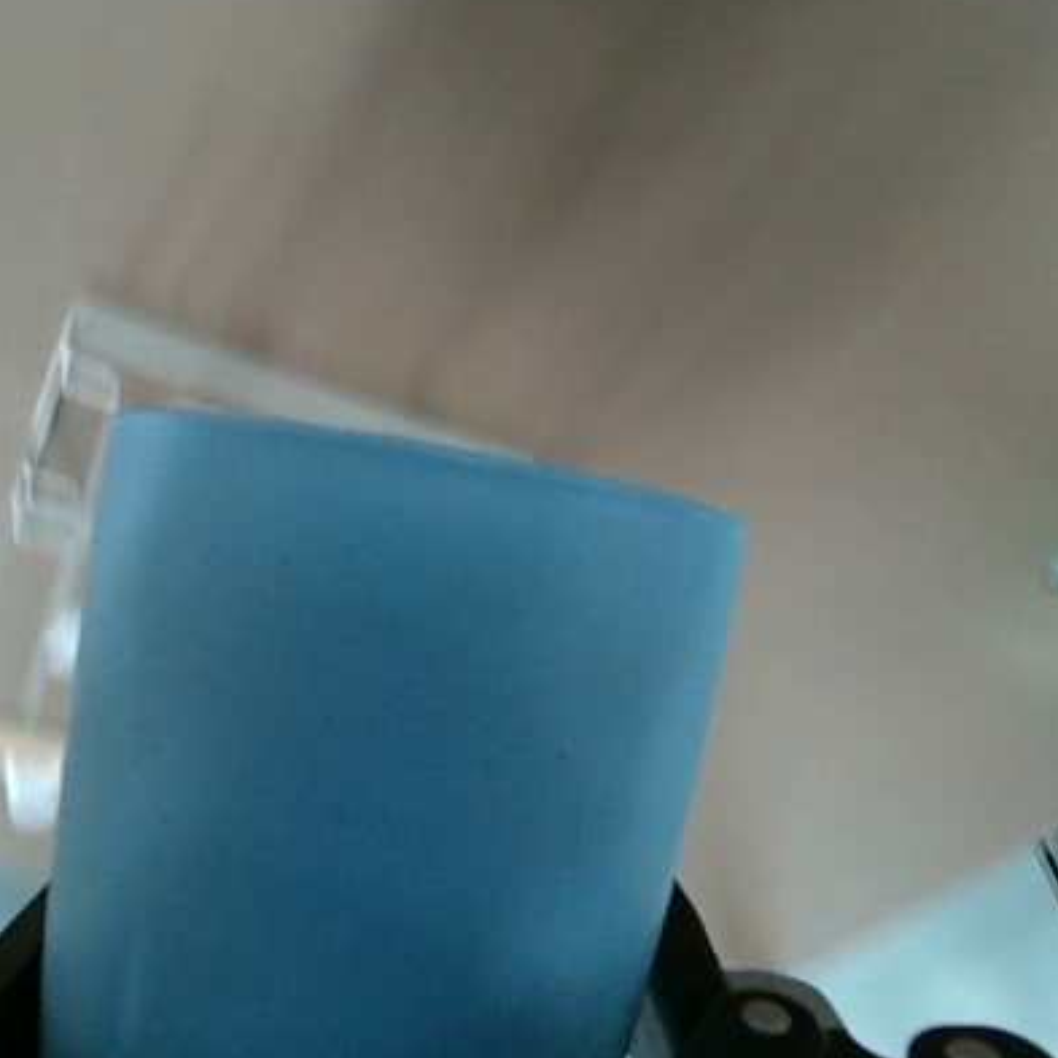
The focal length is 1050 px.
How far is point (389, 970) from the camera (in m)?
0.094
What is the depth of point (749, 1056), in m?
0.101
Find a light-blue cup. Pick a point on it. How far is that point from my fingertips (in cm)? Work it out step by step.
Where the fingertips would meet: pixel (368, 885), depth ≈ 16.4 cm
Light-blue cup: pixel (391, 695), depth ≈ 9.1 cm
Forward = object depth - fingertip depth = 9.1 - 16.4 = -7.3 cm
Right of the fingertips ≈ 0.7 cm
Down from the fingertips ≈ -4.4 cm
Total distance = √(forward² + right² + down²) = √((-7.3)² + 0.7² + (-4.4)²) = 8.6 cm
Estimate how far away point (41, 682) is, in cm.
61.7
